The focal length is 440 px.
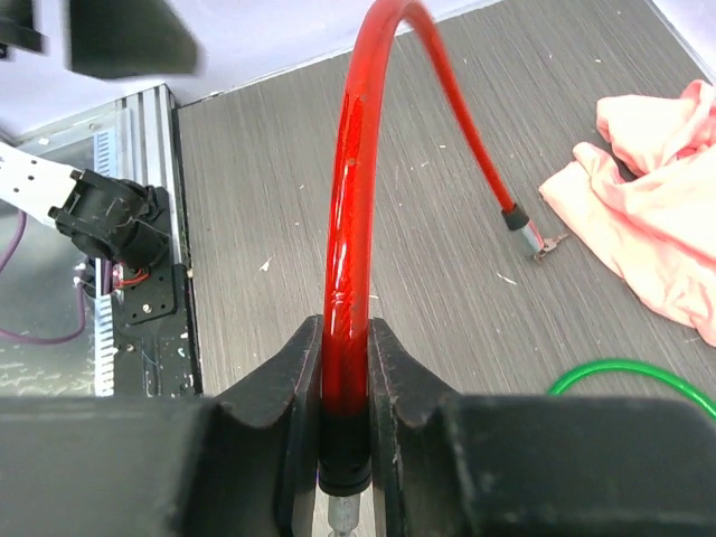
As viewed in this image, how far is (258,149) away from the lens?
639 mm

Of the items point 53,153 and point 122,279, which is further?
point 53,153

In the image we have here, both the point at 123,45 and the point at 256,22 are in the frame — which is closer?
the point at 123,45

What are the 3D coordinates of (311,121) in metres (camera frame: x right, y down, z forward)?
(-0.059, -0.222, 0.641)

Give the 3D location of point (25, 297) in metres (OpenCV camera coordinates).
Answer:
(-0.461, 0.033, 0.613)

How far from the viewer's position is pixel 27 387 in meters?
0.557

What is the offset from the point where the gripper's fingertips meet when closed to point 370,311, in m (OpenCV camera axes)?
(0.024, 0.026, 0.364)

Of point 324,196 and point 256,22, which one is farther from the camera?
point 256,22

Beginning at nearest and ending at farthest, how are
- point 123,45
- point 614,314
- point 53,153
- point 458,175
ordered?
1. point 123,45
2. point 614,314
3. point 458,175
4. point 53,153

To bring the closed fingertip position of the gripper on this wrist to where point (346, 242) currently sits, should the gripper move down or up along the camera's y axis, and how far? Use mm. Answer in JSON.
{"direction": "up", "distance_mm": 27}

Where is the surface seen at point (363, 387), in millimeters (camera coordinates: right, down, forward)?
(3, 31, 120)

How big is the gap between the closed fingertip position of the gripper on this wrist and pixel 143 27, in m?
0.155

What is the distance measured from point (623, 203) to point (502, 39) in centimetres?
32.8

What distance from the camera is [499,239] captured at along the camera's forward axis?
51.7 centimetres

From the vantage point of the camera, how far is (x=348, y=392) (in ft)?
0.389

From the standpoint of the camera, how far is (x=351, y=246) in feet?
0.412

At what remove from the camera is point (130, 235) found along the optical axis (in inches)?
20.50

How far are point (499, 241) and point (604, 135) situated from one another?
0.182 meters

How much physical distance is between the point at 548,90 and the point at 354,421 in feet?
1.996

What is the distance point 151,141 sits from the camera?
0.682 metres

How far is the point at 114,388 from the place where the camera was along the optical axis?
535 millimetres

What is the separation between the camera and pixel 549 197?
1.678 feet

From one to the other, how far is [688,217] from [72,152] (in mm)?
844

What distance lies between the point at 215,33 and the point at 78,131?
0.927 feet

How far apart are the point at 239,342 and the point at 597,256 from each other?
42.5 centimetres

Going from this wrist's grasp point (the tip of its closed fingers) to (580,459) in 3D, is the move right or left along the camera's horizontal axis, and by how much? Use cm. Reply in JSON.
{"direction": "right", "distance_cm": 1.9}

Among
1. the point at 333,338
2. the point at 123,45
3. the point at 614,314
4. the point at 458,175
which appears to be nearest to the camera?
the point at 333,338
